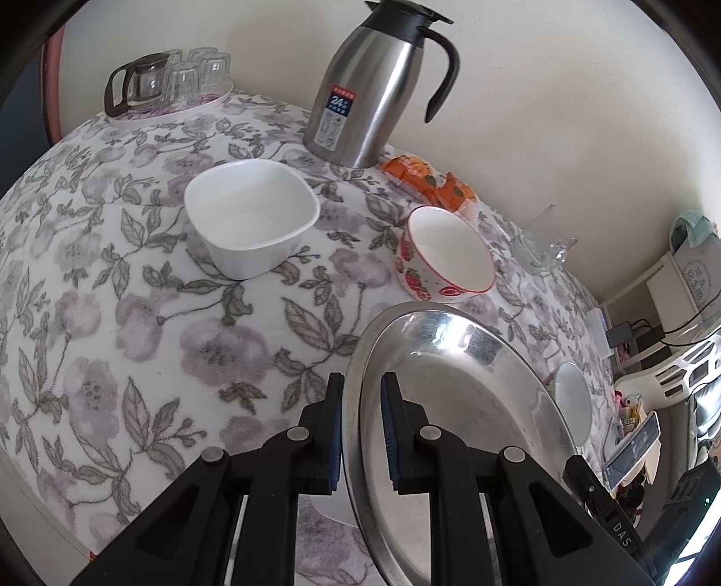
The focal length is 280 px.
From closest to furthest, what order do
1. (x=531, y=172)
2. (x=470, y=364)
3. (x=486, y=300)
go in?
(x=470, y=364) < (x=486, y=300) < (x=531, y=172)

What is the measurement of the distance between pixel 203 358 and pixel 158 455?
8.8 centimetres

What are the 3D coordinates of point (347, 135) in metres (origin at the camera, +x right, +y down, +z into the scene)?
(-0.016, -0.236, 0.323)

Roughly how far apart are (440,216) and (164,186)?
326 millimetres

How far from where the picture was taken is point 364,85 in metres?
0.26

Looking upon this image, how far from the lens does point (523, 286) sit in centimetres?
38.5

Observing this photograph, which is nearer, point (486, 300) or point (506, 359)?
point (506, 359)

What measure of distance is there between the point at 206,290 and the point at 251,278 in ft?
0.14

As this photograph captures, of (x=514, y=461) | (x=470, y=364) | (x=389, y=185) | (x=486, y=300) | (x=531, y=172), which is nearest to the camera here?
(x=514, y=461)

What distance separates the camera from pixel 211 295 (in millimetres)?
215

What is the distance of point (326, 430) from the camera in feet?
0.28

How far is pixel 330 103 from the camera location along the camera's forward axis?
28.9 cm

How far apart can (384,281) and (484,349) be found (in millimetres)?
128

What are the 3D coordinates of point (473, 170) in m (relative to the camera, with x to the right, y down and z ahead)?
(0.230, -0.280, 0.472)

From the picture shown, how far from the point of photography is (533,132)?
36.2cm

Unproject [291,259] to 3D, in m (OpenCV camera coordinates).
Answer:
(-0.066, -0.049, 0.262)

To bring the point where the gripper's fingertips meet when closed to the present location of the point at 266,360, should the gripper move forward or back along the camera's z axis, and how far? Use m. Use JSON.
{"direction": "forward", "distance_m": 0.079}

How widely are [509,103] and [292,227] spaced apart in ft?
1.48

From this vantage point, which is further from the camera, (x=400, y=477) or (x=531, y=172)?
(x=531, y=172)

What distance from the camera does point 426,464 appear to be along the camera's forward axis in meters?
0.07

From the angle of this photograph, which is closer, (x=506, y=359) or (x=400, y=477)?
(x=400, y=477)

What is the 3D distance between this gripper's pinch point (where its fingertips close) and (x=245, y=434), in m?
0.11

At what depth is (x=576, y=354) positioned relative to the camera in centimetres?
38.0

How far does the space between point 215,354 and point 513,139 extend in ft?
1.88

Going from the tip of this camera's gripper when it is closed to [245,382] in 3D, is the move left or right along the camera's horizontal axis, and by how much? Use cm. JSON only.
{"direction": "left", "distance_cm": 8.7}

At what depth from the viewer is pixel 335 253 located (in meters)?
0.28

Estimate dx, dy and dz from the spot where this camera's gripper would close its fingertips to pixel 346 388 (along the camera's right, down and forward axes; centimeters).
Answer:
(-0.5, -0.1, -1.6)
